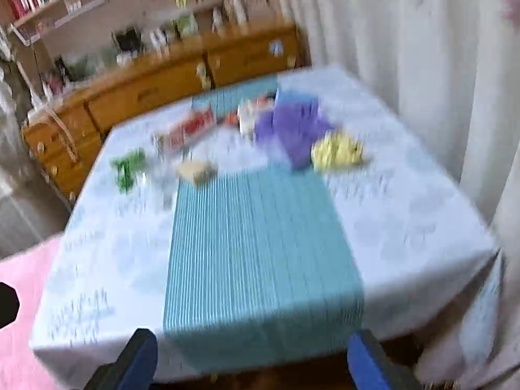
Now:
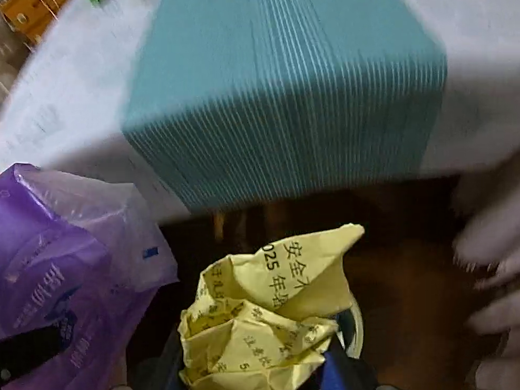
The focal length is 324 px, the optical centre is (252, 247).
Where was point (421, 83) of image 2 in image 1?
[347, 306]
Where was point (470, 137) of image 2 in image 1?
[388, 323]
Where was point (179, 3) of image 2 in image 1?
[192, 218]
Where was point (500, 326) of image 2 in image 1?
out of view
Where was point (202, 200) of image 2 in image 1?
[211, 370]
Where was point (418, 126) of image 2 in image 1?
[348, 326]
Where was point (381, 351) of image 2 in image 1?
out of view
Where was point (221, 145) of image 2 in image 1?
[226, 344]
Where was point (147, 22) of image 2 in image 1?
[169, 232]
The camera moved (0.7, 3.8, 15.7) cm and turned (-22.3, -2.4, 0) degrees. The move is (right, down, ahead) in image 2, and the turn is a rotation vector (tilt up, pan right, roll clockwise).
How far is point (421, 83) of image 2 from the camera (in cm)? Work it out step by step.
In image 1: (347, 306)
Lens distortion: too large to triangulate
Depth ≈ 16.4 cm
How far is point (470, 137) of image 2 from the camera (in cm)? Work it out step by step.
In image 1: (388, 323)
Lens distortion: too large to triangulate
Depth ≈ 20.4 cm
